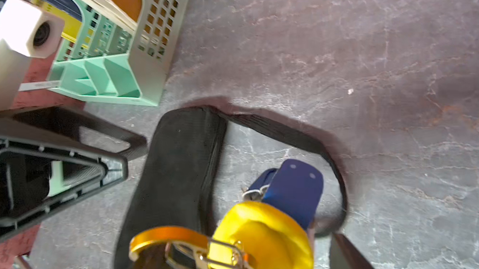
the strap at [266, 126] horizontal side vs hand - Right
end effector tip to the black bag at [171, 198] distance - 0.29m
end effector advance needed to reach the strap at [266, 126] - 0.24m
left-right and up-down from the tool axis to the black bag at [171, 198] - 0.11m left, then 0.18m down
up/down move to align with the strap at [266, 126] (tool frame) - 0.08m down
